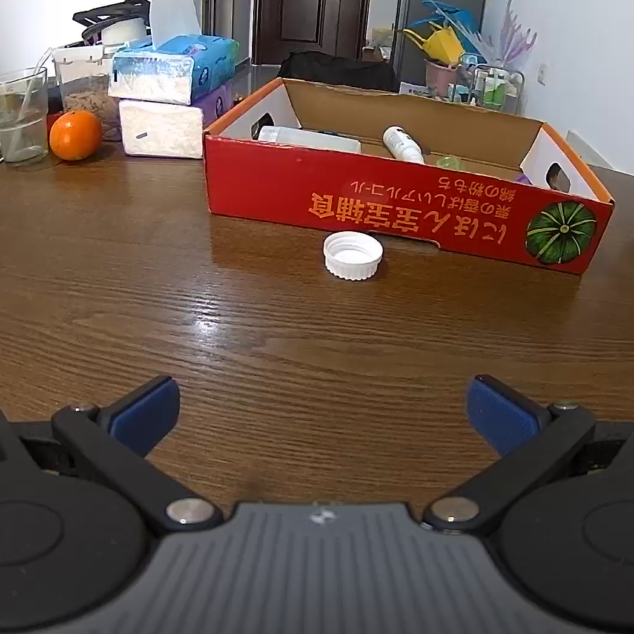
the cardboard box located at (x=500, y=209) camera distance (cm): 32
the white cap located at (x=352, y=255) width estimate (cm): 4
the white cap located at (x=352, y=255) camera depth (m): 0.32
